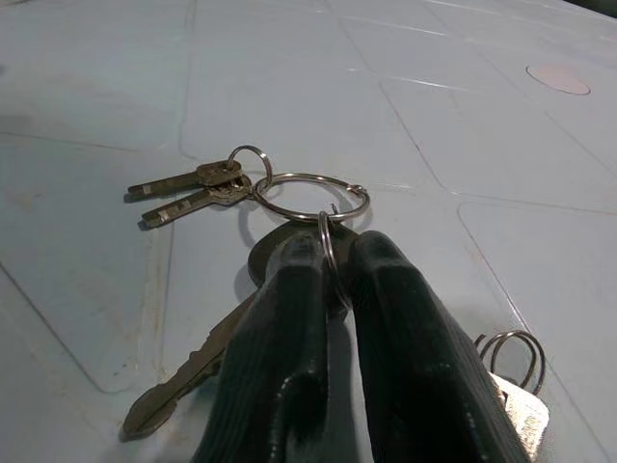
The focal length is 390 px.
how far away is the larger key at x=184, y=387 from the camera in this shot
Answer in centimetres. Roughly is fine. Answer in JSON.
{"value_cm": 9}
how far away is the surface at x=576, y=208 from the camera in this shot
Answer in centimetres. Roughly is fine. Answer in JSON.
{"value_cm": 18}
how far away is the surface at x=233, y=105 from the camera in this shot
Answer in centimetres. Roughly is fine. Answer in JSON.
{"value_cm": 18}
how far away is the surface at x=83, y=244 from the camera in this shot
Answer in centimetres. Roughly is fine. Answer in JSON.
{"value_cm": 12}
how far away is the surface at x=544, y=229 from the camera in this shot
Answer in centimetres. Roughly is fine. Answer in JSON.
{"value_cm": 16}
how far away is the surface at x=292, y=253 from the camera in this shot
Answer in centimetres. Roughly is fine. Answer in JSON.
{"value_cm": 10}
